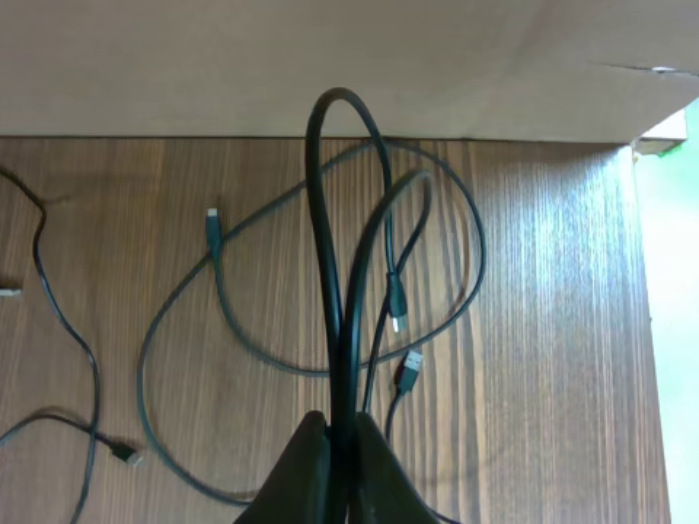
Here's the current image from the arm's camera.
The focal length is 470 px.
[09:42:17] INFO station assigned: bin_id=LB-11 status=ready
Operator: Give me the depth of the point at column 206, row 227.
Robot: About 0.39m from the camera.
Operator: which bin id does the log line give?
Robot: the bin id in the log is LB-11.
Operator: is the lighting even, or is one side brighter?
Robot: brighter on the right side
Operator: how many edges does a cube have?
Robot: a cube has 12 edges.
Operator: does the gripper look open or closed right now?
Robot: it looks closed, with its fingers pinched together around a cable.
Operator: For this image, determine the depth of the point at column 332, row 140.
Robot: Depth: 0.41m.
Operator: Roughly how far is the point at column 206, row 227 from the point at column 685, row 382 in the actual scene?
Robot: My estimate is 1.37m.
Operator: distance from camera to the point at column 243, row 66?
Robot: Around 0.31m.
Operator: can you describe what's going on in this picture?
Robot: several dark cables with usb-style plugs are lying in loose loops on a brown wood-grain surface. a dark gripper reaches in from the bottom with a looped black cable at its tips. a plain tan surface that looks like cardboard runs along the top.
